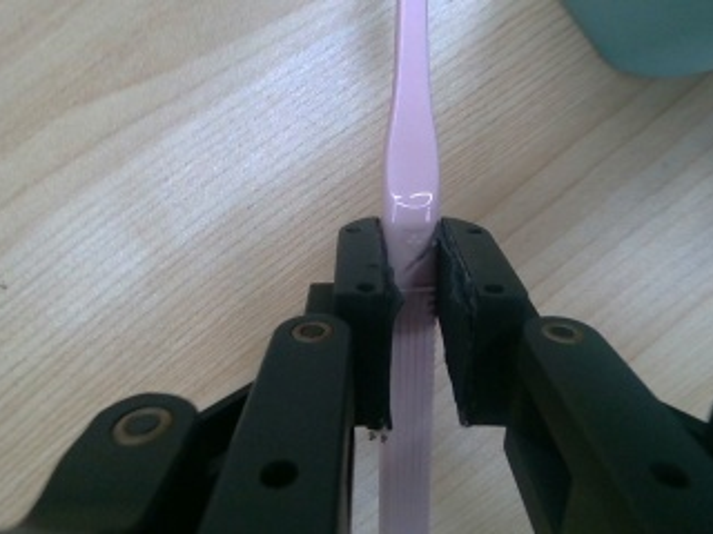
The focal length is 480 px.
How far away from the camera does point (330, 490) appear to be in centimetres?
4.9

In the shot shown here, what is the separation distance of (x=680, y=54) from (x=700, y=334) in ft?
0.326

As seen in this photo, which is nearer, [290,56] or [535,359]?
[535,359]

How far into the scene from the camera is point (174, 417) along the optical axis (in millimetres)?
62

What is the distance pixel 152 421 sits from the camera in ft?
0.203

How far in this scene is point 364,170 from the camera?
0.155m

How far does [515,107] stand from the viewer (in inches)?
6.03

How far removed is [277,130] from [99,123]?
2.14 inches

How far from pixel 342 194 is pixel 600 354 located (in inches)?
4.04

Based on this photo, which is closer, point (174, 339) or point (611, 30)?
point (611, 30)

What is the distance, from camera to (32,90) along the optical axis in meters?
0.148

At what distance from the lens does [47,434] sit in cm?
16.5

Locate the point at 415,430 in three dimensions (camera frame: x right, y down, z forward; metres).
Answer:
(0.013, 0.037, 0.108)

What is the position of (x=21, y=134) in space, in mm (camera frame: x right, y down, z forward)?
(-102, -41, 150)

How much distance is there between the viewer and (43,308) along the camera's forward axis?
0.520 ft

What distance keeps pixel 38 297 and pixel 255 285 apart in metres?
0.069

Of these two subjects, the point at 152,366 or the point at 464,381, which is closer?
the point at 464,381

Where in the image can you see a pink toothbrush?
[413, 167]
